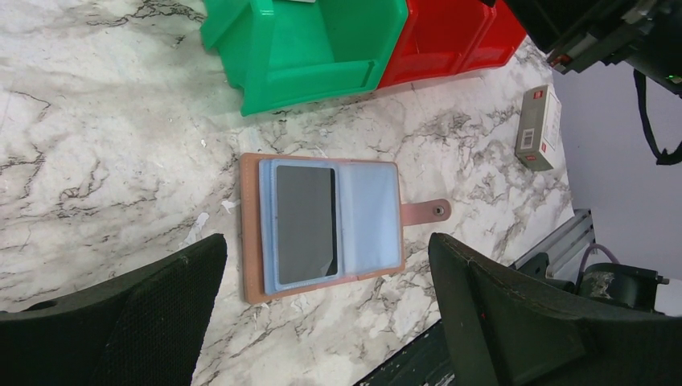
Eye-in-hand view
What lateral offset separates the red bin located at (462, 35) from the gripper's fingertips?
Answer: Right 0.124 meters.
Give the depth of the red bin located at (462, 35) relative to the camera.
Answer: ~0.335 meters.
